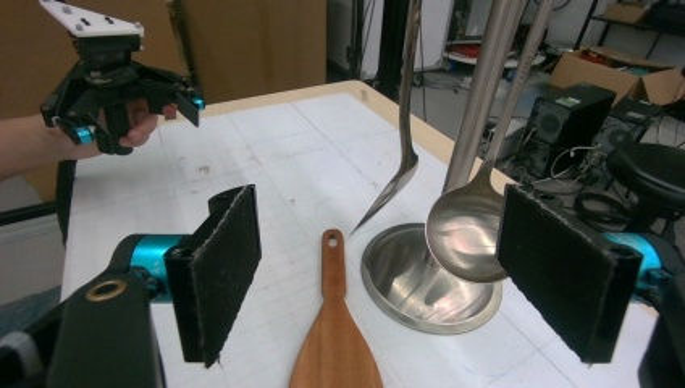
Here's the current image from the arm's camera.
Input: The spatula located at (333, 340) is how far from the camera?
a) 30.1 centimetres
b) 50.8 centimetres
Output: a
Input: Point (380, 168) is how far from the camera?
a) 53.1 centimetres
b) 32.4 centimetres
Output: a
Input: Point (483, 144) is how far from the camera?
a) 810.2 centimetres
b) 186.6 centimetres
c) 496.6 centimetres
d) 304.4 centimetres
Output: b
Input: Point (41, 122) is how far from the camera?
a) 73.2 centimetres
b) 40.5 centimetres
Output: b
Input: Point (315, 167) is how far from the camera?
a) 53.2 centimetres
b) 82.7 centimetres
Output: a
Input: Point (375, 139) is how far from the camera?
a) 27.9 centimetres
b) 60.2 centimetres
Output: b
